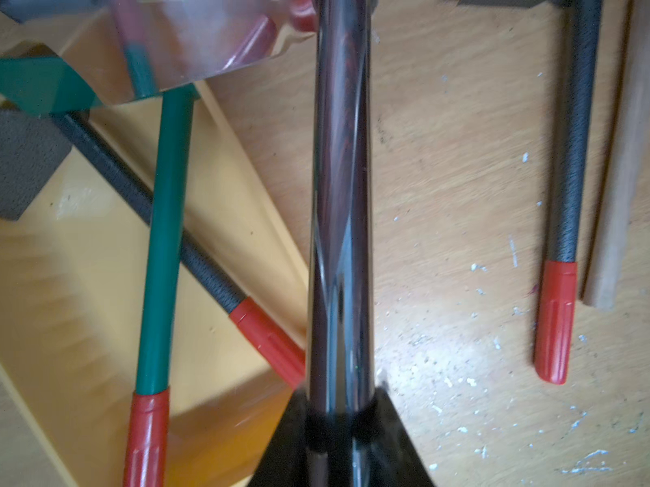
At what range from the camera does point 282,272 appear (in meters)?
0.273

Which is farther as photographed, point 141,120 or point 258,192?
point 141,120

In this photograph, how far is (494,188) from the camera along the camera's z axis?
10.39 inches

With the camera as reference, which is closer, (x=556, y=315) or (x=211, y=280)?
(x=211, y=280)

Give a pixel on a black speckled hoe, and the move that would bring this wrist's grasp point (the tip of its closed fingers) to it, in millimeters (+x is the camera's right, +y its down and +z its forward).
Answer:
(138, 189), offset (-157, -93, 137)

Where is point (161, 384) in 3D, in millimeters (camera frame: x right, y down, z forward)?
(-124, 101, 211)

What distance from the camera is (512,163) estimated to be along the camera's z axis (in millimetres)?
262

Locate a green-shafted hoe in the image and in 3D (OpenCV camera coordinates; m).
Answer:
(165, 235), at (-0.121, -0.005, 0.212)

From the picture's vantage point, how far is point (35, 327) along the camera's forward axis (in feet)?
0.809

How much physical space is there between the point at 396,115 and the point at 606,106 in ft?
0.664

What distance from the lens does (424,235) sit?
26.9 centimetres

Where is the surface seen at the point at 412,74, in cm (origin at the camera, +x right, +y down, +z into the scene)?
(8.4, -15.0, 25.8)

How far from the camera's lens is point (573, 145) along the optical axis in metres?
0.236

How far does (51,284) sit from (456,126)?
0.415m

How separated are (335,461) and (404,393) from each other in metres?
0.244

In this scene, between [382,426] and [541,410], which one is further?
[541,410]

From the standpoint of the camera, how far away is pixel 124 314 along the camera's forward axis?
281mm

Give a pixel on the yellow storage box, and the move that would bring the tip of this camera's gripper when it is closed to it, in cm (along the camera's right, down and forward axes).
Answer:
[40,273], offset (-27.3, -2.5, 17.3)

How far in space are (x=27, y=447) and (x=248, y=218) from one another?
1.108ft

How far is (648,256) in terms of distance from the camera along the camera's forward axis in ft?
0.875
